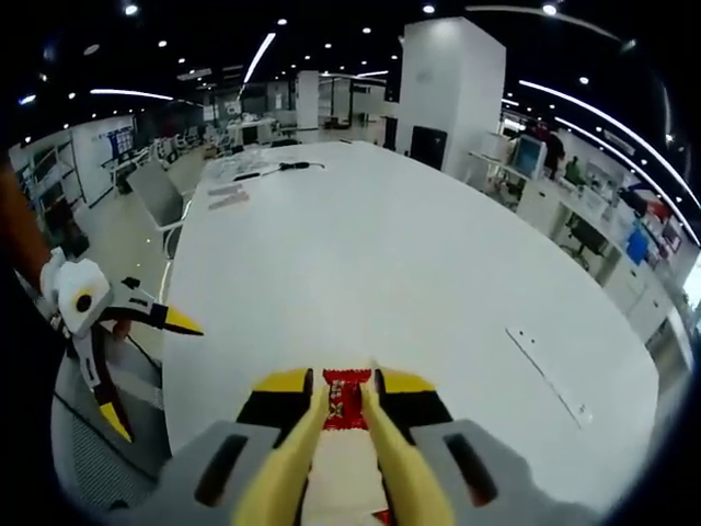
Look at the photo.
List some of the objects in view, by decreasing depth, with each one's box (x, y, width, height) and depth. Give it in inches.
- gray office chair: [185, 126, 17, 23]; 180.1 in
- gray office chair: [174, 134, 18, 21]; 177.5 in
- computer monitor: [242, 126, 16, 20]; 166.5 in
- gray office chair: [128, 161, 65, 99]; 39.8 in

